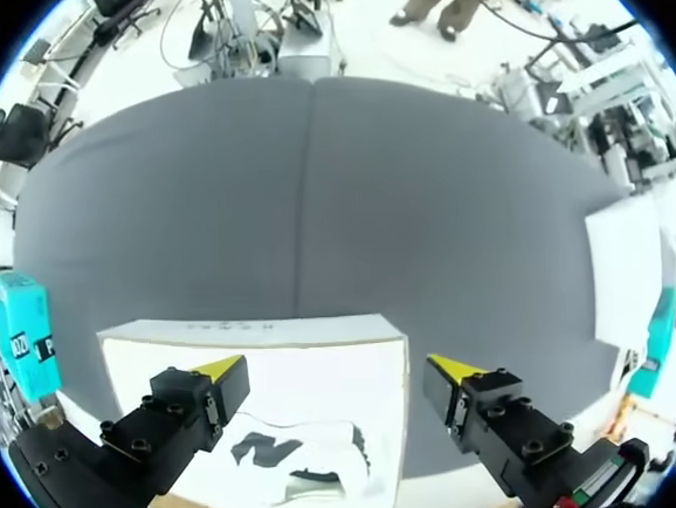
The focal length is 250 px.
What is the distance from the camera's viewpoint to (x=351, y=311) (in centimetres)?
30.7

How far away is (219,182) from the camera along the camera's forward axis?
307 millimetres

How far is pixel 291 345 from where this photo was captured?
20.4 centimetres

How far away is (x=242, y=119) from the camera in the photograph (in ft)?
1.026

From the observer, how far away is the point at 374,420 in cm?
29.6

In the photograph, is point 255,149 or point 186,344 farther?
point 255,149

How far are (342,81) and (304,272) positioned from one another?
30.3cm

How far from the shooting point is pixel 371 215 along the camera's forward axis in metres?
0.315

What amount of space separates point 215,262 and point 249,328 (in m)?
0.107

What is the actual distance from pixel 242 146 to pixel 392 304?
11.85 inches

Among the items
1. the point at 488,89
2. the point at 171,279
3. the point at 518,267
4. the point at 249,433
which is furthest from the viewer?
the point at 488,89

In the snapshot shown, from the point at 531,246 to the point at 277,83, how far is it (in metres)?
0.497

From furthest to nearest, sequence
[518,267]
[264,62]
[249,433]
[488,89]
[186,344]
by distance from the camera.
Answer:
[488,89], [264,62], [518,267], [249,433], [186,344]

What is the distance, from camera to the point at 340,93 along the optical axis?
1.059 ft

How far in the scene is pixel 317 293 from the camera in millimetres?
306

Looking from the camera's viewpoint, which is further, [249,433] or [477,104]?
[477,104]

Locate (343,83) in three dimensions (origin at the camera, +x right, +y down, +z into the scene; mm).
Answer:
(8, -271, 324)

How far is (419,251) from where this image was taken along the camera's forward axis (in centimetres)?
31.6

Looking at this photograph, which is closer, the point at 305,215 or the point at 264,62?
the point at 305,215

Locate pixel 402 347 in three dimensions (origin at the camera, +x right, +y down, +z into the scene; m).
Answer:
(0.060, 0.085, 0.210)

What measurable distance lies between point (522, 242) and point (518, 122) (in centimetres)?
25.4

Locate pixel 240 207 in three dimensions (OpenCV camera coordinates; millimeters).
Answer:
(-129, -62, 307)

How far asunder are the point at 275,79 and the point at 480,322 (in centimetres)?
49.8
